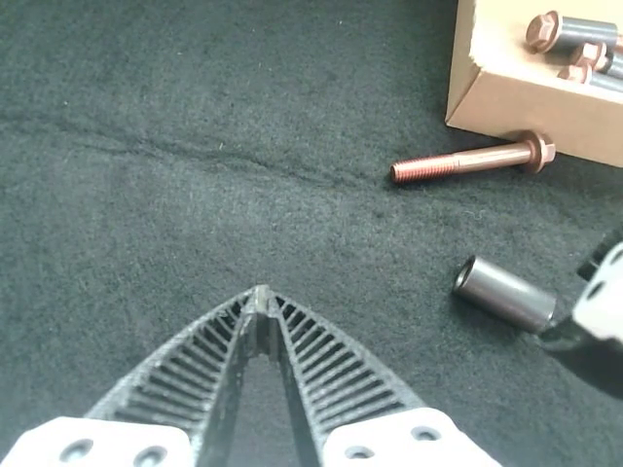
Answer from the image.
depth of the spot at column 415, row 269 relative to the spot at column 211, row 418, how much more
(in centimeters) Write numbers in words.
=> Nine centimetres
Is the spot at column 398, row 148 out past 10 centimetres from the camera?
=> Yes
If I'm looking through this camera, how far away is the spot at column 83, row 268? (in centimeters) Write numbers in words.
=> Fifteen centimetres
